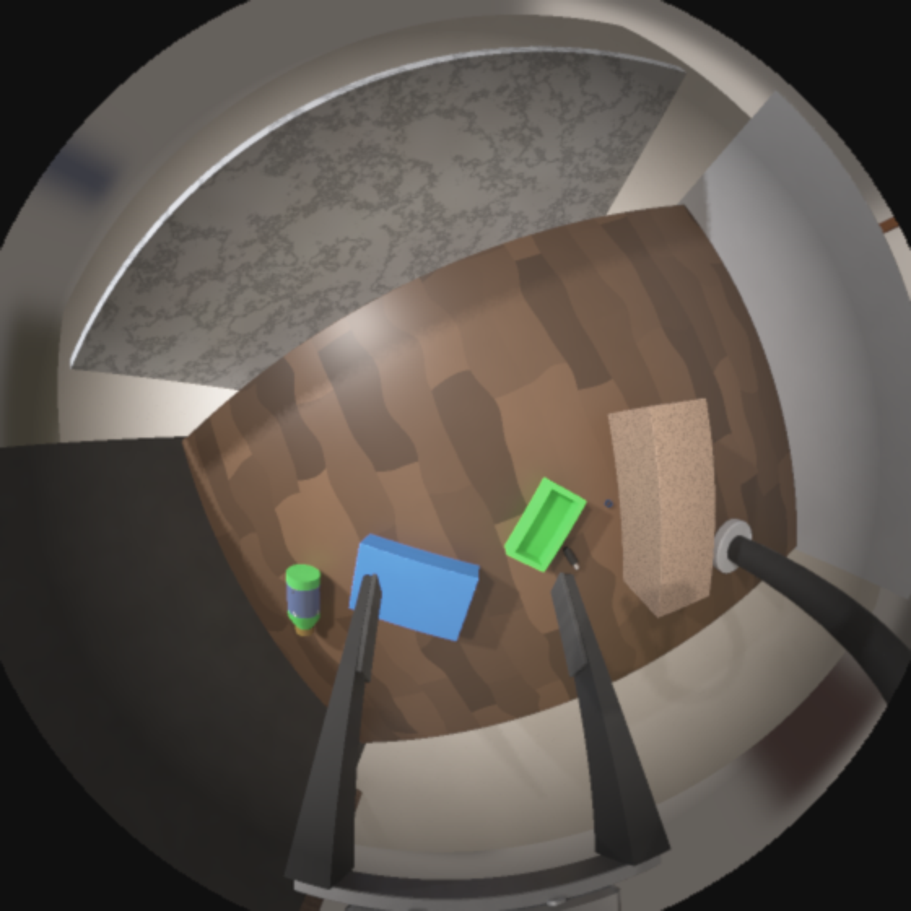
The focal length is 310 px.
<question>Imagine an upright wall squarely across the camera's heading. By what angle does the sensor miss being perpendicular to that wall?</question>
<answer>6 deg</answer>
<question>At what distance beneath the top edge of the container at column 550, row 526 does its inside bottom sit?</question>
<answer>2.5 cm</answer>
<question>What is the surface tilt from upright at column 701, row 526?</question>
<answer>90 deg</answer>
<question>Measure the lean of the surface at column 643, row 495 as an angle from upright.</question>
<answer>0 deg</answer>
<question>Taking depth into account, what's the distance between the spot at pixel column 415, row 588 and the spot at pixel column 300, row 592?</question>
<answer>16.8 cm</answer>
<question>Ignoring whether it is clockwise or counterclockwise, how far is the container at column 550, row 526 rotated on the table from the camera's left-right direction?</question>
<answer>62 deg</answer>
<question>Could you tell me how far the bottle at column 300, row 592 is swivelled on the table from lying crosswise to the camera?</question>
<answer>80 deg</answer>
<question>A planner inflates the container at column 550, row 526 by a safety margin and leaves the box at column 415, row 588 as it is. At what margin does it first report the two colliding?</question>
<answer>4.4 cm</answer>
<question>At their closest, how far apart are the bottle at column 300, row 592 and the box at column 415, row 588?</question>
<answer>5.5 cm</answer>
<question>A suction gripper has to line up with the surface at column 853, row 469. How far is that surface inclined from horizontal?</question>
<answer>90 deg</answer>
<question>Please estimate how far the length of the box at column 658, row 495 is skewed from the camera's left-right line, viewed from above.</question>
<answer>79 deg</answer>
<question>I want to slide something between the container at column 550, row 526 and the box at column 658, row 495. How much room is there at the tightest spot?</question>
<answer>5.8 cm</answer>
